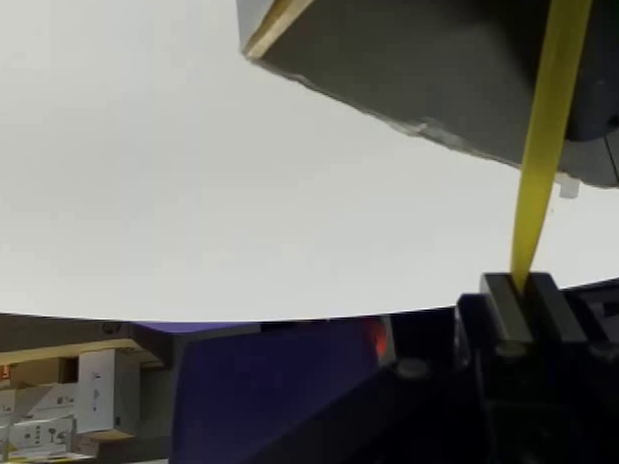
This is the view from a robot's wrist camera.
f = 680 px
what is distance of point <30, 443> to the camera
A: 105.4 cm
B: 191.7 cm
C: 57.9 cm
B

I need to know: is point <512, 310> nearer the camera than point <277, 93> is?
A: Yes
B: No
A

Looking at this photo, what's the depth of point <538, 35>?
A: 26.5 cm
B: 52.8 cm
A

